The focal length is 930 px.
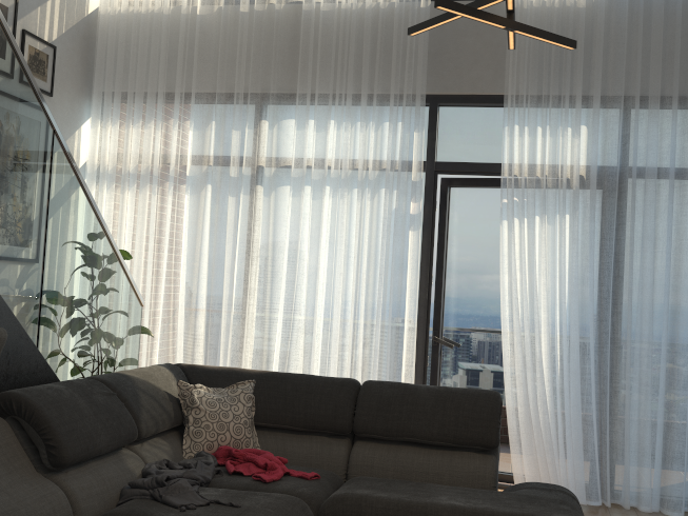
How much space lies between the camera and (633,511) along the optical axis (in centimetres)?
564

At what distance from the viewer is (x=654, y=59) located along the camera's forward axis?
5684 mm

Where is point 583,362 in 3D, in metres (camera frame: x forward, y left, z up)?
(5.69, -1.41, -0.62)

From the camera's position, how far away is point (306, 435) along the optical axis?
14.2 feet

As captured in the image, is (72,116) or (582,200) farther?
(72,116)

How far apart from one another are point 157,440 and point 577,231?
9.68 ft

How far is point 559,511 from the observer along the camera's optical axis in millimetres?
3573

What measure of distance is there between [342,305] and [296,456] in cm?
193

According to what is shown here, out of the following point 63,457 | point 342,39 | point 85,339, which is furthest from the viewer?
point 342,39

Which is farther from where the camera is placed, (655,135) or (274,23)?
(274,23)

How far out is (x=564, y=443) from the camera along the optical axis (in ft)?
18.4

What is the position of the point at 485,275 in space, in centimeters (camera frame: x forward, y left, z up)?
(626, -93, -11)

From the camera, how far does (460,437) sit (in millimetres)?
4158

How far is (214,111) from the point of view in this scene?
20.7ft

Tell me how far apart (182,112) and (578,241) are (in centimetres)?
269

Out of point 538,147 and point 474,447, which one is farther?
point 538,147

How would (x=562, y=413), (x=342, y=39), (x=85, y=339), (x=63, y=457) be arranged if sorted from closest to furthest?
1. (x=63, y=457)
2. (x=85, y=339)
3. (x=562, y=413)
4. (x=342, y=39)

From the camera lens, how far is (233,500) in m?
3.30

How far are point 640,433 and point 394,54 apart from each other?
8.98ft

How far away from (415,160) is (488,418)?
7.19 feet

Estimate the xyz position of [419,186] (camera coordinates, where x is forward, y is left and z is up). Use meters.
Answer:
(5.93, -0.47, 0.45)

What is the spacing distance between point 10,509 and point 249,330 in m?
3.52

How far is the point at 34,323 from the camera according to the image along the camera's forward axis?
3629 millimetres
